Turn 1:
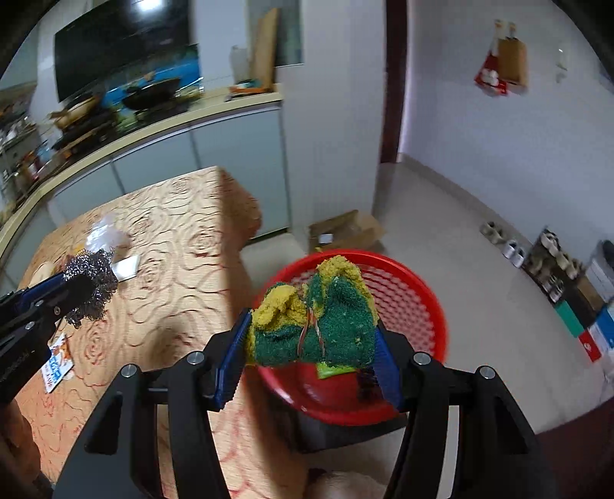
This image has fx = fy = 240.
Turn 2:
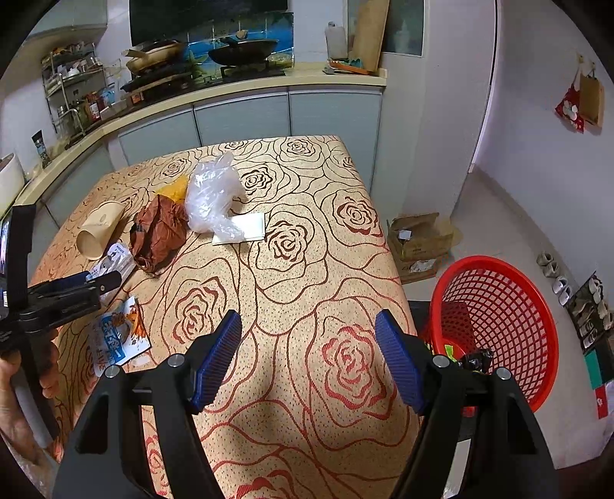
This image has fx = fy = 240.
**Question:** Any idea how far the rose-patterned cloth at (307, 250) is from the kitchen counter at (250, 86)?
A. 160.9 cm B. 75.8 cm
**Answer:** B. 75.8 cm

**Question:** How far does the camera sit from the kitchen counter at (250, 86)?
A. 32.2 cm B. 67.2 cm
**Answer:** B. 67.2 cm

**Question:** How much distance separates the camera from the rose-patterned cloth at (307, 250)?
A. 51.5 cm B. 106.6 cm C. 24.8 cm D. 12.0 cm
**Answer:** C. 24.8 cm

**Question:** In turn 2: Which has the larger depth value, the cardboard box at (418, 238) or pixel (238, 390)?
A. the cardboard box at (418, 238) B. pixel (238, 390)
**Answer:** A. the cardboard box at (418, 238)

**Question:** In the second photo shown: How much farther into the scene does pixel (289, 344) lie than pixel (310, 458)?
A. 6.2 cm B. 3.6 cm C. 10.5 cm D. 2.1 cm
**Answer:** A. 6.2 cm

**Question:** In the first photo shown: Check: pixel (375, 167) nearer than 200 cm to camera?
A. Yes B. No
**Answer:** A. Yes

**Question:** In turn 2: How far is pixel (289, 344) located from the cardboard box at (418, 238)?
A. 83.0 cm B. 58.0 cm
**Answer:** A. 83.0 cm

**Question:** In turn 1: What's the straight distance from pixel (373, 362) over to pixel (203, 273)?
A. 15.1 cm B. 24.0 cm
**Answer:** B. 24.0 cm

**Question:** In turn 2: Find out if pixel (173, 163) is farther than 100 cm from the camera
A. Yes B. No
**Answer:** B. No

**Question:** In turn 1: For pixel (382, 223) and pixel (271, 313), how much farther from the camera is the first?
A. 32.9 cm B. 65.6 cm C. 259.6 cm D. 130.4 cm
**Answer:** D. 130.4 cm

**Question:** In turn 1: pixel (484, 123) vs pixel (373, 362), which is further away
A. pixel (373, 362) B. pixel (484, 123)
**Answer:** B. pixel (484, 123)

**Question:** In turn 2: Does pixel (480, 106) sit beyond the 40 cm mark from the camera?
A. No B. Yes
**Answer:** B. Yes

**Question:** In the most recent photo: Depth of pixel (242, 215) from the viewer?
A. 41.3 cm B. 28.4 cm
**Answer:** B. 28.4 cm

